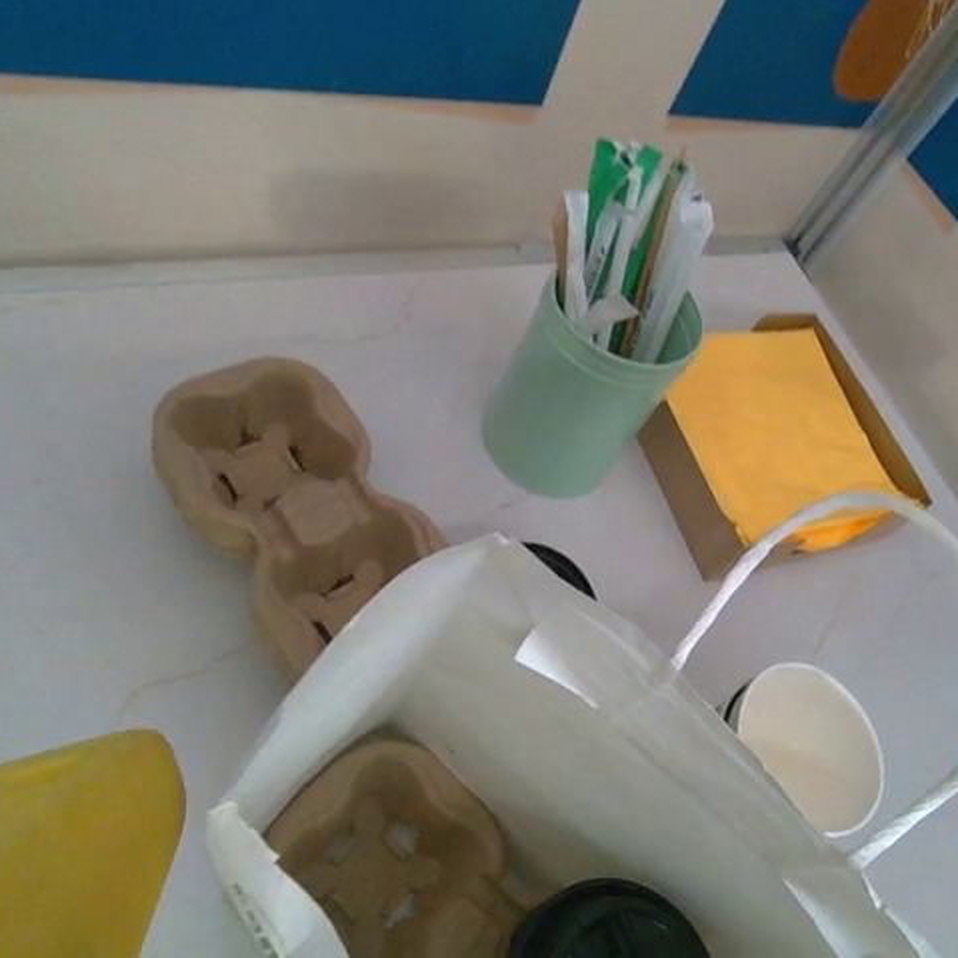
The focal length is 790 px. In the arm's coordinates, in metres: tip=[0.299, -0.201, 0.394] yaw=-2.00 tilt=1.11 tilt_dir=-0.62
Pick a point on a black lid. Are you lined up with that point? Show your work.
Black lid: pixel (605, 917)
Where the gripper would land, going straight down: below the picture
Offset right in the picture ≈ 0.104 m
Offset up in the picture ≈ 0.013 m
Picture right, in the arm's axes = (cos(yaw), sin(yaw)) = (cos(-2.00), sin(-2.00)) = (-0.416, -0.909)
Picture up, in the arm's axes = (-sin(yaw), cos(yaw)) = (0.909, -0.416)
Move = offset right * picture right + offset up * picture up = 0.104 * (-0.416, -0.909) + 0.013 * (0.909, -0.416) = (-0.031, -0.100) m
Goal = tip + move = (0.299, -0.201) + (-0.031, -0.100) = (0.268, -0.301) m
Distance to move = sqrt((-0.031)^2 + (-0.100)^2) = 0.105 m
Lined up (within 0.02 m)? 0.105 >= 0.02, so no
